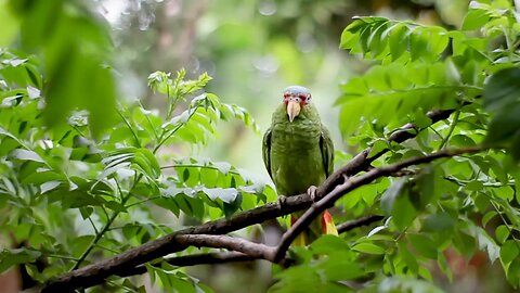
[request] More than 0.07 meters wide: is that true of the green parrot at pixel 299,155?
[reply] yes
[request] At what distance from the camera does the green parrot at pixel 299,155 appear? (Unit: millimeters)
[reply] 1436
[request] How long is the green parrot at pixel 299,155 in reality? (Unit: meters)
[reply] 0.250
